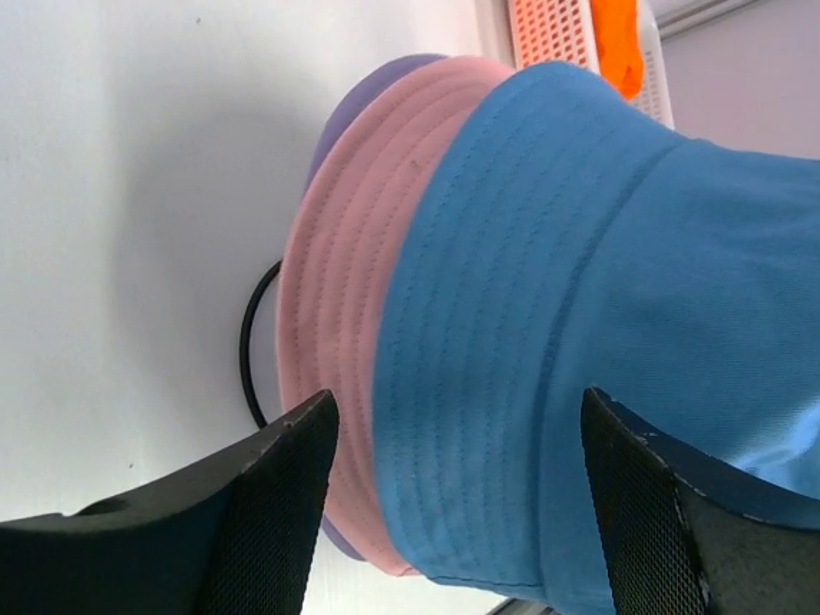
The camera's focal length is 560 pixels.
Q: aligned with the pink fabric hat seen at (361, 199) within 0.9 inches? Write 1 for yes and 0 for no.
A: 0
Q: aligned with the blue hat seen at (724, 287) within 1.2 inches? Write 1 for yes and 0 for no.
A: 0
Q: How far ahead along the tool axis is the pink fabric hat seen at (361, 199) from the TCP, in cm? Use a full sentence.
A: Projected onto the approach axis, the distance from the fingertips to the pink fabric hat seen at (361, 199) comes to 6.5 centimetres.
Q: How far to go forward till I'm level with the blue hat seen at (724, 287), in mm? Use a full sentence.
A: Depth-wise, along the approach, the blue hat seen at (724, 287) lies in front of the fingers by 20 millimetres.
